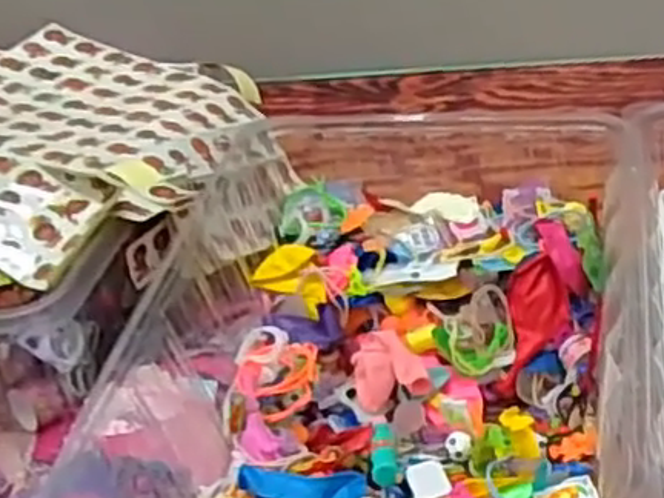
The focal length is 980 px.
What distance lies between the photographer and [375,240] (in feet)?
2.813

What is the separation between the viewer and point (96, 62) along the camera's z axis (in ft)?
3.582

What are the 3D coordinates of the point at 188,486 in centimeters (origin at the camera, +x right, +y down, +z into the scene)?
(-9.7, 16.6, 71.9)

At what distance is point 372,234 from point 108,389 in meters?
0.273

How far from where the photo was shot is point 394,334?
788mm

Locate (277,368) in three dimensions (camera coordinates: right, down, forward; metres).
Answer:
(-0.038, 0.090, 0.767)

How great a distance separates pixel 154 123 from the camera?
943mm

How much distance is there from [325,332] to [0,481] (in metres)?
0.253

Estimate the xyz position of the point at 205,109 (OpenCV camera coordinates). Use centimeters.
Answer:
(-11.2, -13.0, 98.0)

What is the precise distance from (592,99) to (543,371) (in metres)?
0.515

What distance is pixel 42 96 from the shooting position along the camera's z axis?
1031 millimetres

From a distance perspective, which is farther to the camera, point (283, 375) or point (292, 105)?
point (292, 105)

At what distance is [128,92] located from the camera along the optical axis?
1.016 metres

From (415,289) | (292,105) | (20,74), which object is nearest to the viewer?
(415,289)

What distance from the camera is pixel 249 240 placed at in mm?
929

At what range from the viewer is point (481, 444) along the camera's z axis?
688mm

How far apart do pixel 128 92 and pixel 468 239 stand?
37.9 centimetres

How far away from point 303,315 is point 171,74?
0.334 meters

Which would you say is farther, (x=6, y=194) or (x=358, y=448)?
(x=6, y=194)

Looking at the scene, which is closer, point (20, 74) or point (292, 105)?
point (20, 74)

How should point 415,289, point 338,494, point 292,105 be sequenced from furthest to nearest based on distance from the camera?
point 292,105 > point 415,289 > point 338,494

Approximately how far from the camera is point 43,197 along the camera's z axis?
2.943ft

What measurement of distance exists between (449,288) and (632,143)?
0.642 ft
